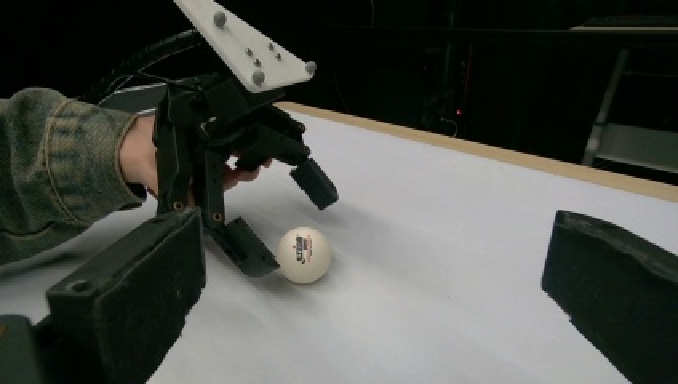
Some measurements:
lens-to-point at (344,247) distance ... 29.2 cm
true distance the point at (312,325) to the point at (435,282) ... 9.3 cm
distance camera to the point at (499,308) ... 22.7 cm
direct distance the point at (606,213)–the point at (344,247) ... 24.1 cm
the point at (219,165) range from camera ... 22.2 cm
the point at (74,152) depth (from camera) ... 23.3 cm
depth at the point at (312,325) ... 22.2 cm
